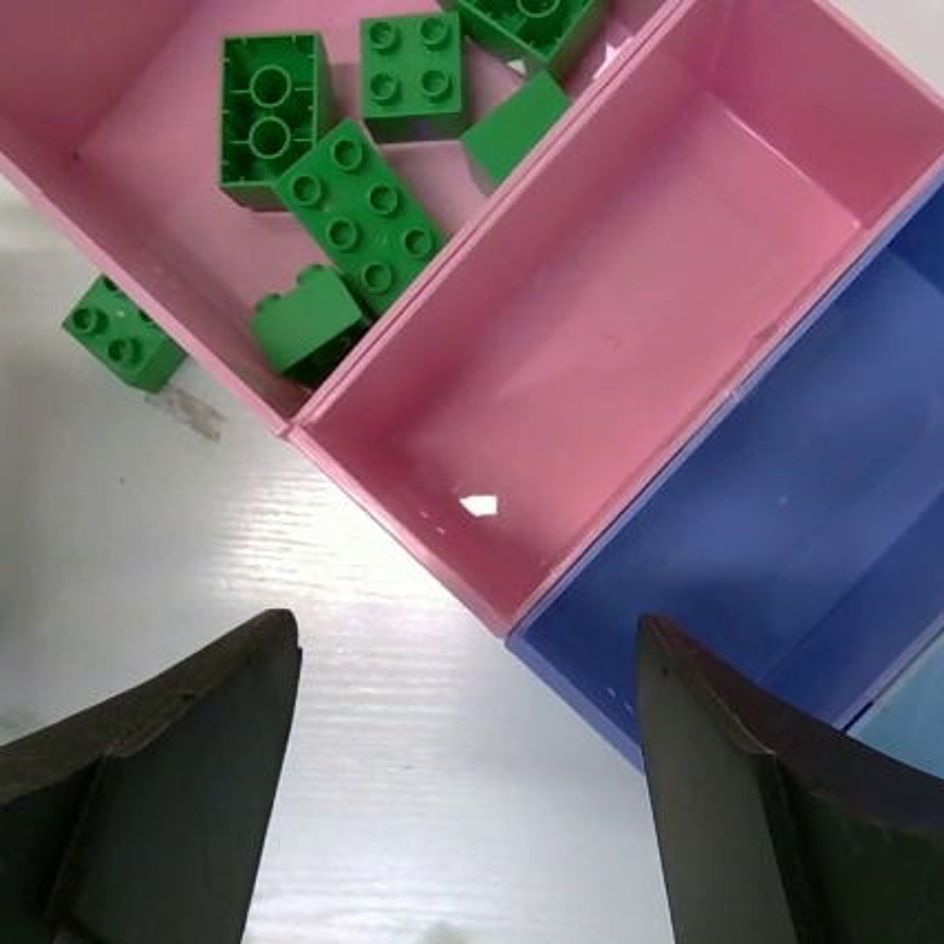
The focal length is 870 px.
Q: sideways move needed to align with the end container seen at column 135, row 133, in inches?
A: Left 4.7 inches.
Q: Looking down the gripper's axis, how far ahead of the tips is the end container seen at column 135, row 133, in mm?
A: 207 millimetres.
